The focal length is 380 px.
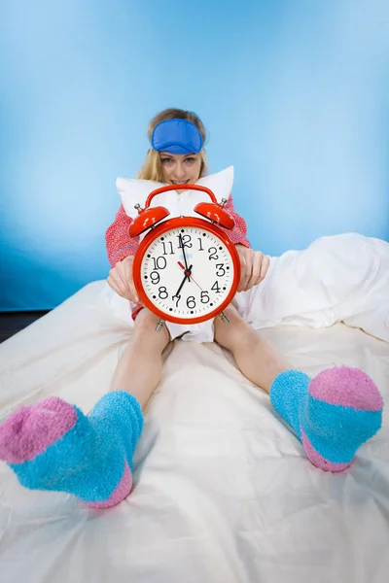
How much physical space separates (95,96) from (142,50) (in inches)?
15.0

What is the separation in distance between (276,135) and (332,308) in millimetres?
1507

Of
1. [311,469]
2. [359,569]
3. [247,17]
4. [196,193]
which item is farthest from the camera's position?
[247,17]

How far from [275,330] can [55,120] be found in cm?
191

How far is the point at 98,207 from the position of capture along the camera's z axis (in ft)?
8.04

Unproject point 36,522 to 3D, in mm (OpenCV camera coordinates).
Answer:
(-245, 358, 589)

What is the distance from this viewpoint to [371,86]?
2.33 m

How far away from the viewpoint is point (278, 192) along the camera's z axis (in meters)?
2.49

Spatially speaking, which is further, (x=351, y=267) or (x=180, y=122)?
(x=351, y=267)

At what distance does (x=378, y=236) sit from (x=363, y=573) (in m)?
2.47

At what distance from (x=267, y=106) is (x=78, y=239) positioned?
1465mm

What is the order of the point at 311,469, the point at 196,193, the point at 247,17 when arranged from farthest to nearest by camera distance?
1. the point at 247,17
2. the point at 196,193
3. the point at 311,469

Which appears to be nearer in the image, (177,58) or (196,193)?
(196,193)

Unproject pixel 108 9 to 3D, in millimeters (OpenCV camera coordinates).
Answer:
(-489, -1605, 2158)

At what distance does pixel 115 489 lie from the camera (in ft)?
1.93

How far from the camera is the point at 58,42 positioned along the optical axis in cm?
220

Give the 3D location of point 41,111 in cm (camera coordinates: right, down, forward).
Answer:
(-92, -109, 229)

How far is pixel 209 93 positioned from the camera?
231 centimetres

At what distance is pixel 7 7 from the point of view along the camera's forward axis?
84.6 inches

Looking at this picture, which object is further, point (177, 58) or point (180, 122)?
point (177, 58)

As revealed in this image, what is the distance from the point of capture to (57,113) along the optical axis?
7.52 ft

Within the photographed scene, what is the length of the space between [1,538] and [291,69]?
257 cm

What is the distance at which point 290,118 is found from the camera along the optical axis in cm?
236
